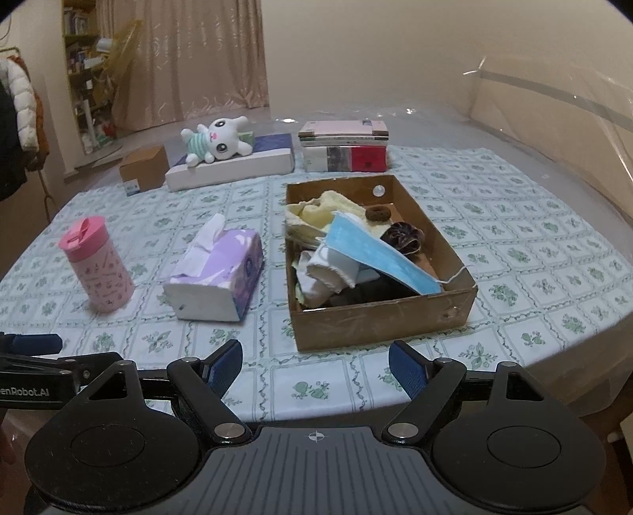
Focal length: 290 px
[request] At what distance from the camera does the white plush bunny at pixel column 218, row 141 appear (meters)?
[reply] Approximately 0.688 meters.
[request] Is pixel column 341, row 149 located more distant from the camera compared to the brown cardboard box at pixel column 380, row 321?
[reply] Yep.
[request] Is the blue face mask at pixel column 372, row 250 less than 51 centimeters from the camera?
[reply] Yep.
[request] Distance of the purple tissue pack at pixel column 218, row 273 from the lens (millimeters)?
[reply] Approximately 341 millimeters.
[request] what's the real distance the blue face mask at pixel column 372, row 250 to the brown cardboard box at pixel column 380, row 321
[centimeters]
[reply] Approximately 9.1 centimeters.
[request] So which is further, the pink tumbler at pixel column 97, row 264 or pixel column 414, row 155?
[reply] Pixel column 414, row 155.
